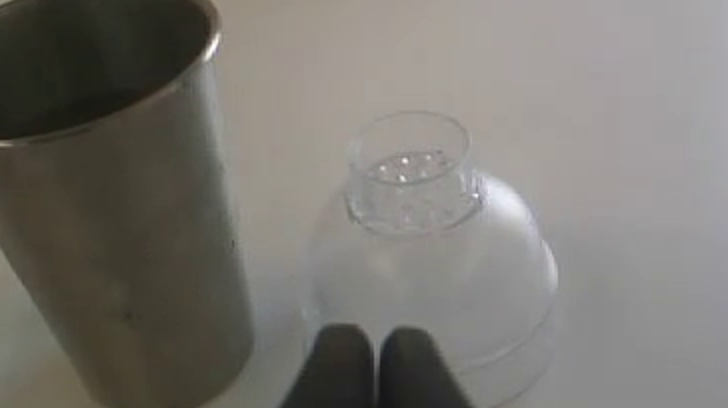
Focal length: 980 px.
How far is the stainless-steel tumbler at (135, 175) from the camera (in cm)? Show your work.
Actual size ≈ 13.8 cm
Endpoints: (15, 1), (251, 344)
Size in pixels = √((251 − 15)² + (344 − 1)²) = 416 px
Distance = focal length × actual size ÷ size in pixels = 980 × 13.8 ÷ 416 = 32.5 cm
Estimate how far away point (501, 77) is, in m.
0.481
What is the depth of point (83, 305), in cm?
29.4
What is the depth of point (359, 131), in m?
0.458
